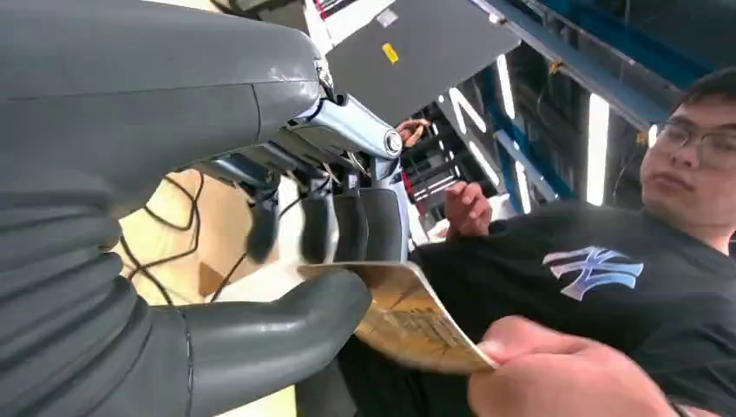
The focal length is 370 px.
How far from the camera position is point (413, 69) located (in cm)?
52.4

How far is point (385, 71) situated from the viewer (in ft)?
1.797

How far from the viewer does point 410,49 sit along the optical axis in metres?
0.537

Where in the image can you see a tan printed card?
(416,321)

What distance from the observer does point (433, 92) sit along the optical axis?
49.5cm

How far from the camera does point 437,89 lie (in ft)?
1.619

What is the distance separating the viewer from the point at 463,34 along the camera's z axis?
1.637 feet
